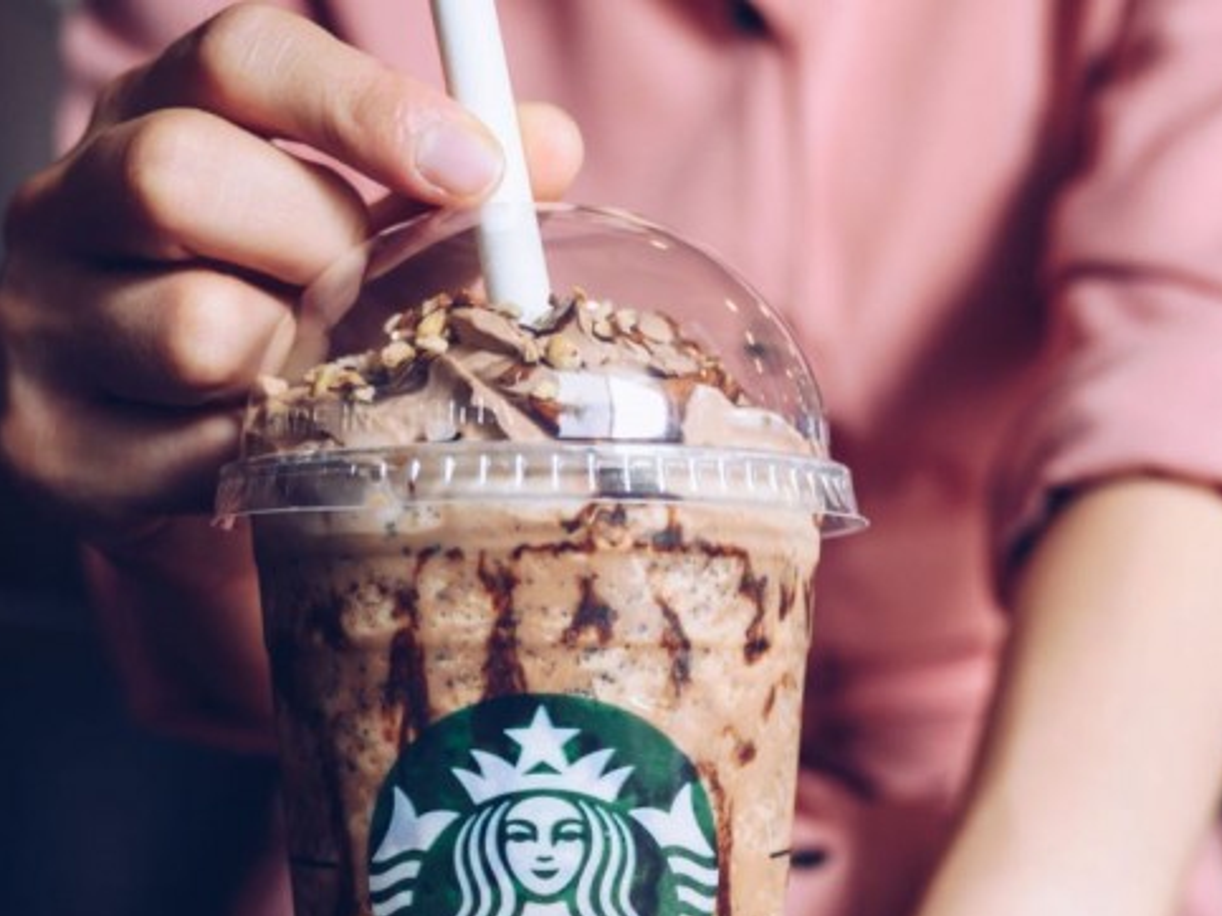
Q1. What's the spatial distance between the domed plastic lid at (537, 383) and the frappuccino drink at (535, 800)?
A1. 66 millimetres

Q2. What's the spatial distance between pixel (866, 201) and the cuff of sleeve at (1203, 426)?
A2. 121 millimetres

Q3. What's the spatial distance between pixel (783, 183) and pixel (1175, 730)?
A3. 164 millimetres

